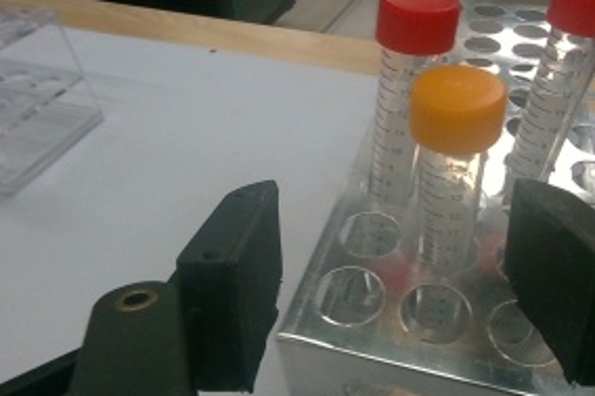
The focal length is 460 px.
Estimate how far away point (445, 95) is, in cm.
9.6
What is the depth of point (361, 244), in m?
0.140
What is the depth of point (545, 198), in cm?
9.0
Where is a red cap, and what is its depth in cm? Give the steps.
Pixel: (420, 9)
Endpoints: (378, 15), (455, 25)
Size in pixels = sqrt((455 - 378)^2 + (25 - 15)^2) = 78 px
Actual size ≈ 1.9 cm
Distance = focal length * actual size / size in pixels = 460 * 1.9 / 78 = 11.2 cm
